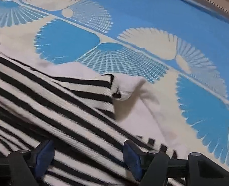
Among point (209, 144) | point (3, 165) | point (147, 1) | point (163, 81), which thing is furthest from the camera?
point (147, 1)

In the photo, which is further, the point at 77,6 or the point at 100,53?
the point at 77,6

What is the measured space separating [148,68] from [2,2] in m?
0.432

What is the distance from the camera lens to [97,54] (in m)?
0.350

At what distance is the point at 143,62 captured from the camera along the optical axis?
1.214ft

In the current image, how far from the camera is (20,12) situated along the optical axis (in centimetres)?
40.2

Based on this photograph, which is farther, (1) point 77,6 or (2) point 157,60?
(1) point 77,6

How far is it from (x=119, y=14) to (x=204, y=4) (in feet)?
2.161

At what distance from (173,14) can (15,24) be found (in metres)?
0.516

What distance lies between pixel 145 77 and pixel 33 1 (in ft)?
1.245

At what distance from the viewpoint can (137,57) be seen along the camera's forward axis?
1.227 ft

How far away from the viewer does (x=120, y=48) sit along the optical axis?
1.254ft

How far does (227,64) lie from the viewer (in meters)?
0.476

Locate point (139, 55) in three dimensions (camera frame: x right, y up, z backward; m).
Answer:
(0.052, 0.075, -0.381)

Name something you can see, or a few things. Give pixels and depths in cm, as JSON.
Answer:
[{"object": "blue-and-cream bedspread", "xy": [142, 12], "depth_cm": 55.2}]

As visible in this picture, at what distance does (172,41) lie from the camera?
46.6cm

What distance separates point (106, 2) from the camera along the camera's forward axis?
21.29 inches

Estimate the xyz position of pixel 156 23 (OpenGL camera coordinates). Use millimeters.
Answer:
(124, 201, -520)
